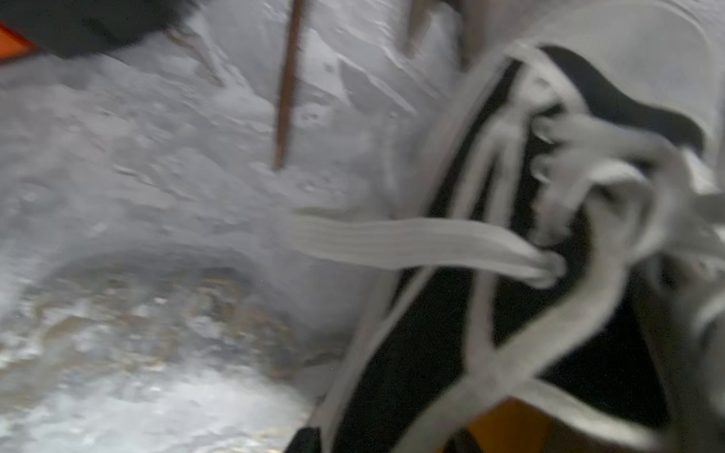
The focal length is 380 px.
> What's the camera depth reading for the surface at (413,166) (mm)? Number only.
154
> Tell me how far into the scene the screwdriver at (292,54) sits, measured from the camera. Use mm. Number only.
155
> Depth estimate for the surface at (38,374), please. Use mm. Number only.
136
